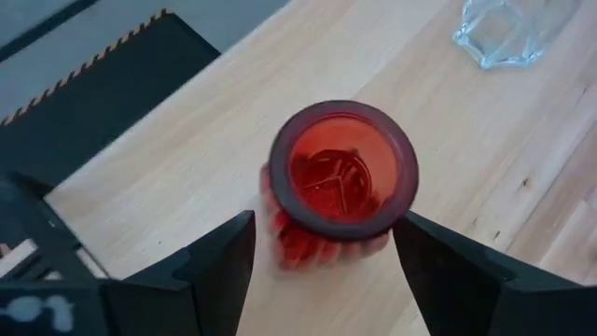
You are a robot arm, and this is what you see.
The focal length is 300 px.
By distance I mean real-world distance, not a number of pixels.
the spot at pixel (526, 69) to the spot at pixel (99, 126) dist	1451 mm
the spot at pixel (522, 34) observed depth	227 mm
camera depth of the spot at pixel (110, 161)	186 mm
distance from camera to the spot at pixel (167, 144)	190 mm
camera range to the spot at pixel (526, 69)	218 mm
